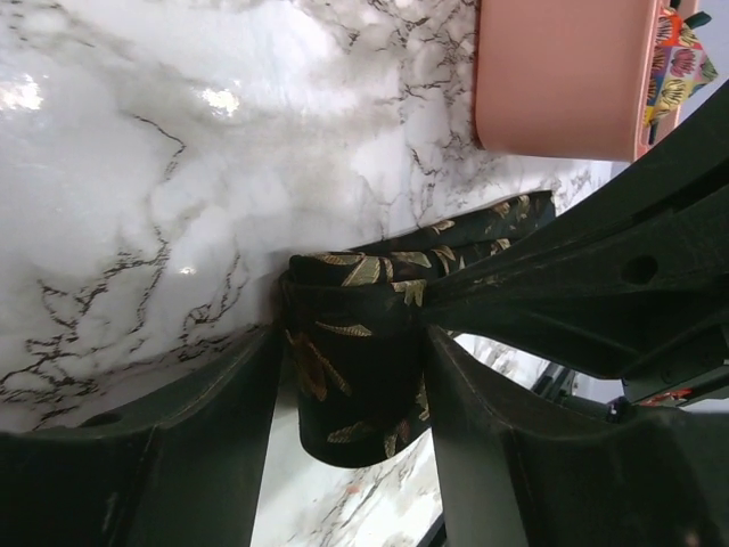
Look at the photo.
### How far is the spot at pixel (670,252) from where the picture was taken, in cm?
11.6 centimeters or so.

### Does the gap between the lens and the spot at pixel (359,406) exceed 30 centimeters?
nope

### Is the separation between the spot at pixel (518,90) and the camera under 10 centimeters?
nope

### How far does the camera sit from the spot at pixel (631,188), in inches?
I'd say 5.1 inches.

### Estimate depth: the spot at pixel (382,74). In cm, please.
That's 18.1 centimeters.

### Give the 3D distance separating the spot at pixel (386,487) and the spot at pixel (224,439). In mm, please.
approx 176 millimeters

